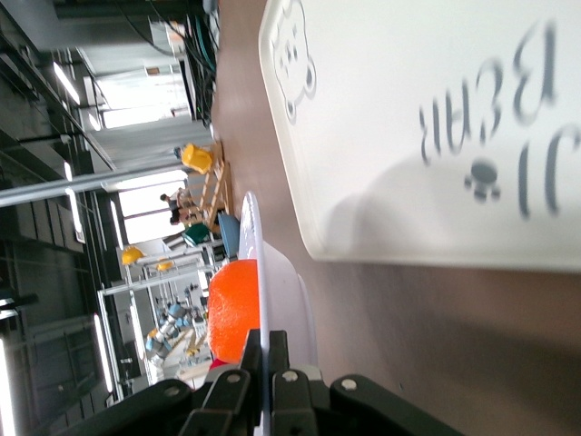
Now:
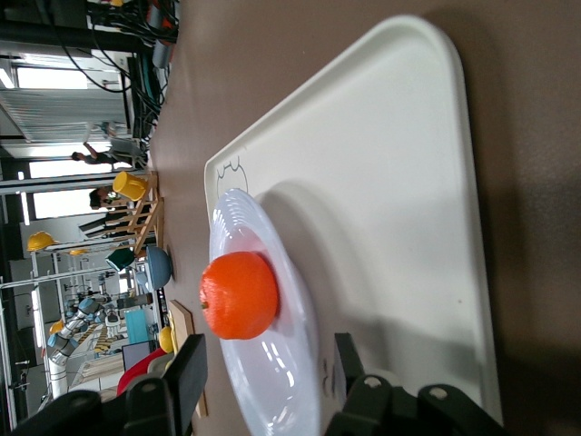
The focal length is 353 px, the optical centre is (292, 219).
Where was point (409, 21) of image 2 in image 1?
out of view
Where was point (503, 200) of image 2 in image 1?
out of view
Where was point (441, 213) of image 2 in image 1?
out of view
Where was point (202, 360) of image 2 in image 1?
on the gripper
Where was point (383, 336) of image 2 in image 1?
out of view
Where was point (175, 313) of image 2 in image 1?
hidden
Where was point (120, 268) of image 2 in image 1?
[196, 242]
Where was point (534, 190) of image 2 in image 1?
out of view
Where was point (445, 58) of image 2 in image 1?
out of view
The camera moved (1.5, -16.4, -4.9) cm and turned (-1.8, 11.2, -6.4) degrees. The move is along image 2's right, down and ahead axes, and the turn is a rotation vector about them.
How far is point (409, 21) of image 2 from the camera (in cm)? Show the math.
Same point in image 1: out of view, so can't triangulate
Depth by eye ≈ 13.3 cm
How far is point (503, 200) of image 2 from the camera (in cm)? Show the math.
Same point in image 1: out of view, so can't triangulate
Depth by eye ≈ 12.2 cm
